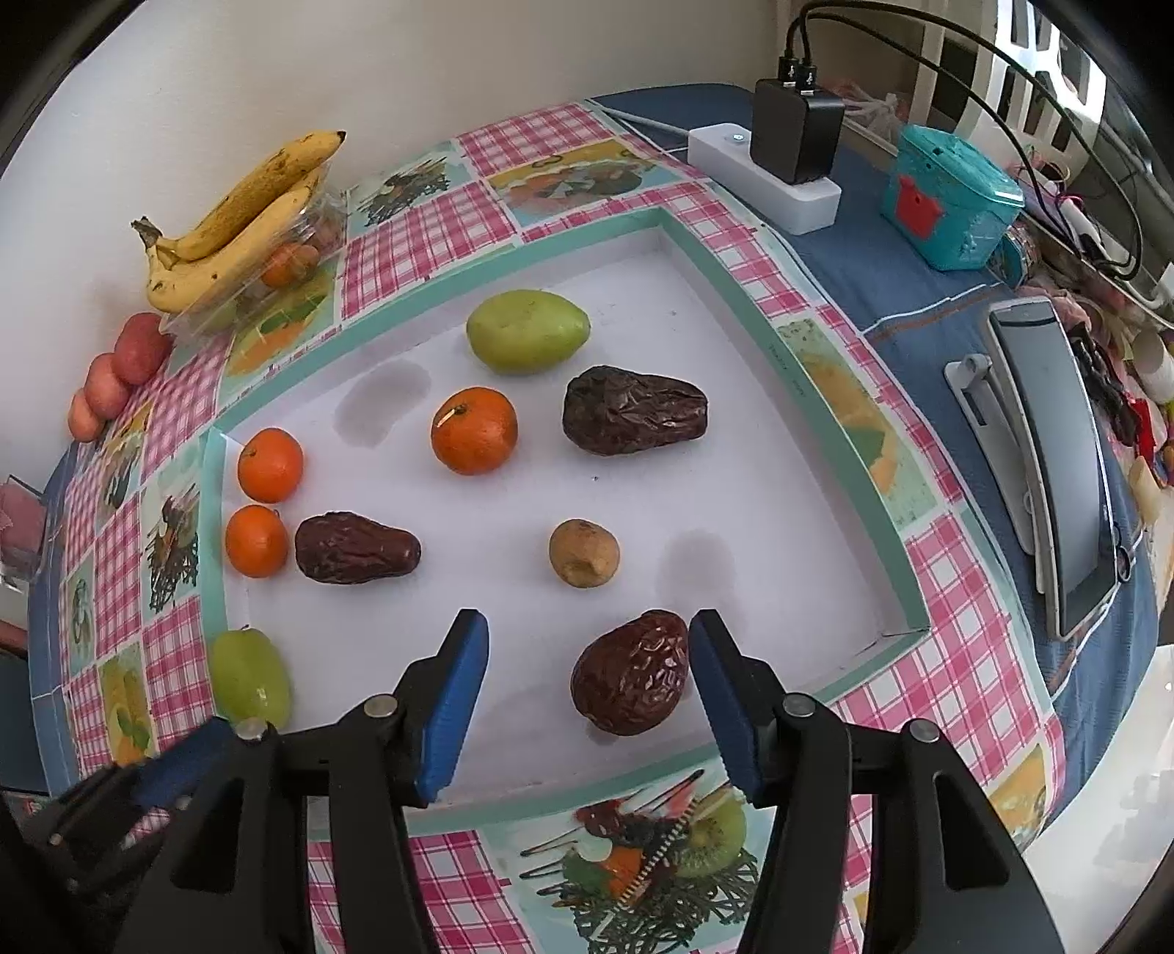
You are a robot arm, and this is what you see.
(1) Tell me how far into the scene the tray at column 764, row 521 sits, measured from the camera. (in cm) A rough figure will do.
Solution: Maybe 15 cm.
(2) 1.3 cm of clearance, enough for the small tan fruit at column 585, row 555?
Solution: nope
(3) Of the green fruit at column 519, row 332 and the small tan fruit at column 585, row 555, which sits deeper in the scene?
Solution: The green fruit lies farther out.
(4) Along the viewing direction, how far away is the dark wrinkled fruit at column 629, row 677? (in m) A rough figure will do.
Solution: The camera is 0.12 m from the dark wrinkled fruit at column 629, row 677.
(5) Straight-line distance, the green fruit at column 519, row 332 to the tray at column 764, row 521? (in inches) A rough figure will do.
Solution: About 5 in, straight-line.
